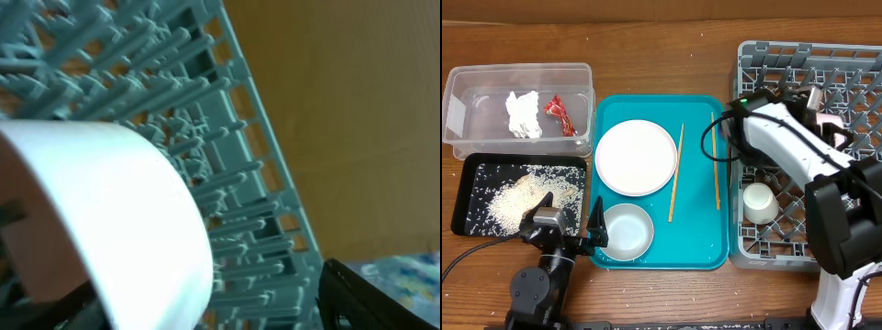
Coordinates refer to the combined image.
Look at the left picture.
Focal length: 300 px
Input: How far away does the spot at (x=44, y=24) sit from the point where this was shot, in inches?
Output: 9.9 inches
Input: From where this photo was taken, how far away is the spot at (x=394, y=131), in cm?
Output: 49.9 centimeters
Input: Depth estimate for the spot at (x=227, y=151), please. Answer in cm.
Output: 41.4 centimeters
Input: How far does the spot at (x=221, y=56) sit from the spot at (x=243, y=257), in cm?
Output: 27.5 centimeters
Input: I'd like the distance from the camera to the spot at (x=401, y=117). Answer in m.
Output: 0.488 meters
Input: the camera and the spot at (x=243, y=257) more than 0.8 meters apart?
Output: no
